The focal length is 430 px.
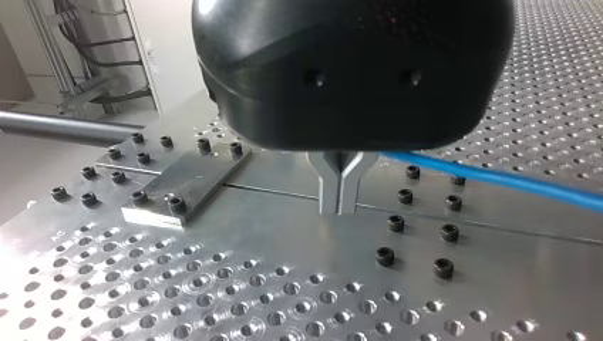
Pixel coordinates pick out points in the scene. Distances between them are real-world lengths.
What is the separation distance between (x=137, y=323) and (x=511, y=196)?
0.757ft

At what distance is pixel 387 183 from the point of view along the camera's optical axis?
0.300m

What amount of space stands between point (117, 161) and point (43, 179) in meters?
1.564

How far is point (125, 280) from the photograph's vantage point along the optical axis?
0.239 meters

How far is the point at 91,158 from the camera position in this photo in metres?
1.777

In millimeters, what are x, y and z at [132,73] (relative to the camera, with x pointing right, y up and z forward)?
(-835, 534, 2087)

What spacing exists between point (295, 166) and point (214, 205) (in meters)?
0.070

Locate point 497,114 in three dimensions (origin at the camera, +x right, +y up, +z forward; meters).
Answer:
(0.165, 0.060, 0.375)

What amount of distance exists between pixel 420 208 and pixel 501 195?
5.4cm

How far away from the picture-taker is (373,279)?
0.226 metres

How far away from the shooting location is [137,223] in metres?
0.282

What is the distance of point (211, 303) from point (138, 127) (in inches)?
12.33

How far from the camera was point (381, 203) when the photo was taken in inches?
11.04

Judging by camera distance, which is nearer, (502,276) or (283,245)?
(502,276)

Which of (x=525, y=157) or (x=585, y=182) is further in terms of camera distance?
(x=525, y=157)

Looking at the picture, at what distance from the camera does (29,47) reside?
7.542ft

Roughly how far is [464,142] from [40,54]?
2575mm

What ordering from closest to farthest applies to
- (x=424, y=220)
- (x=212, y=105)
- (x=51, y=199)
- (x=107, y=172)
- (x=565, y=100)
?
(x=424, y=220), (x=51, y=199), (x=107, y=172), (x=565, y=100), (x=212, y=105)

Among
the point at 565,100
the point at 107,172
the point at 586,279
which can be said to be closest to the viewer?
the point at 586,279

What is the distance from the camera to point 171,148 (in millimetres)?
370

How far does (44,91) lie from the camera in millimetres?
2428

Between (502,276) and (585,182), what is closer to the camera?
(502,276)

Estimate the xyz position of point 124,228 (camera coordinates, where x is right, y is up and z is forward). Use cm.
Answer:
(-11.7, -2.8, 27.9)
